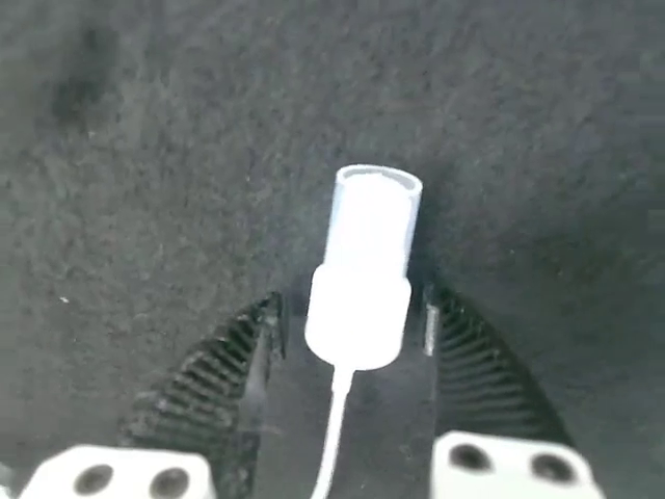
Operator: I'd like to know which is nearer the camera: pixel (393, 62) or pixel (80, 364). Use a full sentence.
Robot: Of pixel (393, 62) and pixel (80, 364), the shallower in depth is pixel (393, 62).
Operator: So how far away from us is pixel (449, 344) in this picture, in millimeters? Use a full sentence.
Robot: The range from the camera to pixel (449, 344) is 101 mm.
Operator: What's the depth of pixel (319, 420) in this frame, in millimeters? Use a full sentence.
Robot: The camera depth at pixel (319, 420) is 143 mm.
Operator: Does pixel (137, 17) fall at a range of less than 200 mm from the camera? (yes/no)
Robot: yes
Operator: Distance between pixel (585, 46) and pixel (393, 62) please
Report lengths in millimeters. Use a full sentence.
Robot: Measured point to point, pixel (585, 46) and pixel (393, 62) are 35 mm apart.
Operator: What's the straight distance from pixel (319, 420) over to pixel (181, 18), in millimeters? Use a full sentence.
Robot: In the real scene, pixel (319, 420) and pixel (181, 18) are separated by 113 mm, point to point.
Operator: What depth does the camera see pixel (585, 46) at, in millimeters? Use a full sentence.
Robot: Measured from the camera, pixel (585, 46) is 87 mm away.
